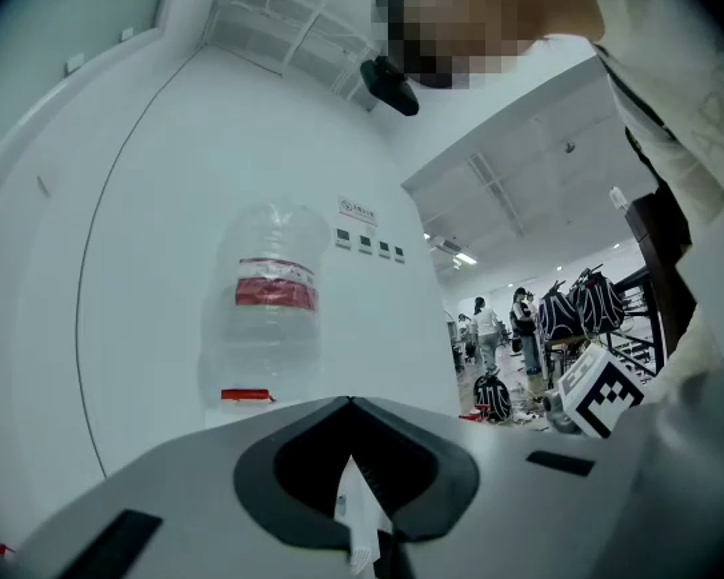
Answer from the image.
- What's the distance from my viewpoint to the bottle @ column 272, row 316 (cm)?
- Looks like 37.3cm.
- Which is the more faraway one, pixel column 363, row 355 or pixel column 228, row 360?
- Pixel column 363, row 355 is deeper.
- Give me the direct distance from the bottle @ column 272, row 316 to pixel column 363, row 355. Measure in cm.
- ~51.6cm
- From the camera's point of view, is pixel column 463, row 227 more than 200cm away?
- Yes
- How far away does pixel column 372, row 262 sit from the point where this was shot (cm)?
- Pixel column 372, row 262 sits about 102.9cm away.
